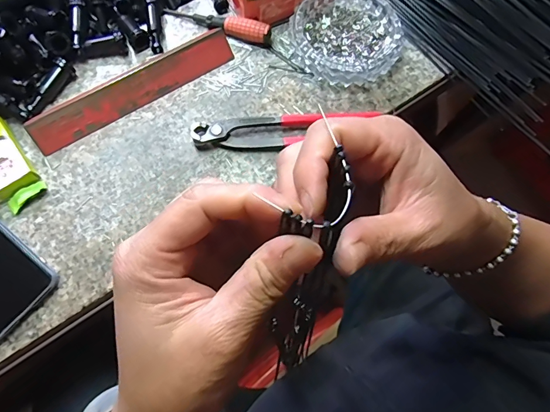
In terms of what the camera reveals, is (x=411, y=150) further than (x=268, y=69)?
No

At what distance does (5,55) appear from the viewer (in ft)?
1.266

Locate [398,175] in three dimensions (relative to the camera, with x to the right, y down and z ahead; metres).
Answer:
(0.057, -0.014, 0.184)

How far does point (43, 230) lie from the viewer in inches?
14.54

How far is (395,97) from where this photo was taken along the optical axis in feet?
1.447

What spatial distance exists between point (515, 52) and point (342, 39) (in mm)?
207

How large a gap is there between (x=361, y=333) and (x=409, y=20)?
0.381 metres

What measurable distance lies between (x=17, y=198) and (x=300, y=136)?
0.953 ft

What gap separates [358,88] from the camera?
44.1 centimetres

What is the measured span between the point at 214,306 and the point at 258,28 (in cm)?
36.8

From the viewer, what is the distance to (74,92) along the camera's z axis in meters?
0.422

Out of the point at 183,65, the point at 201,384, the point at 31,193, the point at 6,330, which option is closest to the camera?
the point at 201,384

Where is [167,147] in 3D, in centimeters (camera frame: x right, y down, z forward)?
(-11.4, -6.2, 40.5)

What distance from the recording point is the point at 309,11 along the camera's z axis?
451 millimetres

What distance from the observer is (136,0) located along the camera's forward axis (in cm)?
45.0

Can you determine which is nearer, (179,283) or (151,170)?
(179,283)

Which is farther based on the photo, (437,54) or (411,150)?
(437,54)

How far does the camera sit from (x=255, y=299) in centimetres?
15.2

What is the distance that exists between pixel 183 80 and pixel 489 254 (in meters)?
0.340

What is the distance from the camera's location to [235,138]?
1.330 feet

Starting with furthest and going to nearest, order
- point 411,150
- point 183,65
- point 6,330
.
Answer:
1. point 183,65
2. point 6,330
3. point 411,150

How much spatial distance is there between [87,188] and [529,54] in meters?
0.522

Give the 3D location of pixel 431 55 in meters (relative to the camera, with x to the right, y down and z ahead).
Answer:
(0.185, -0.179, 0.463)
